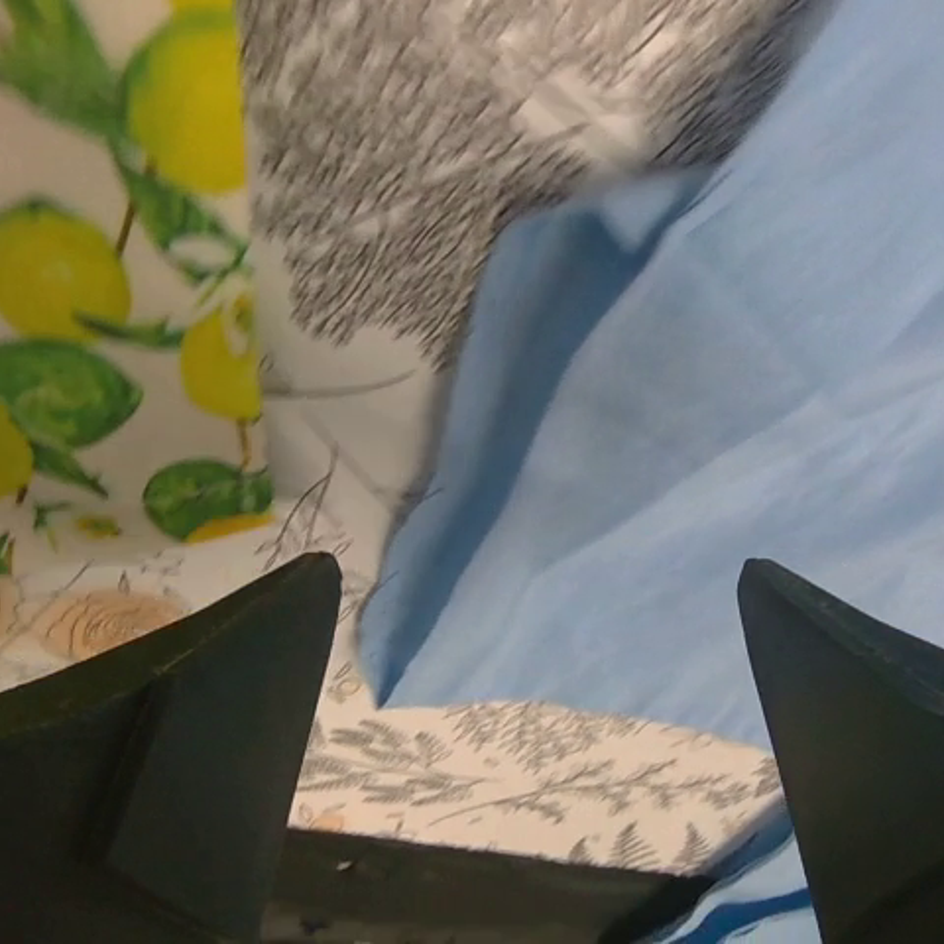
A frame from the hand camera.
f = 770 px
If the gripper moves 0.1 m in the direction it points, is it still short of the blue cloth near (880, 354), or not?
no

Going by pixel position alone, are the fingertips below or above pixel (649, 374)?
below

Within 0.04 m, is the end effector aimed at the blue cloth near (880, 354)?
no

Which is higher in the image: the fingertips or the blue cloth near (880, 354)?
the blue cloth near (880, 354)

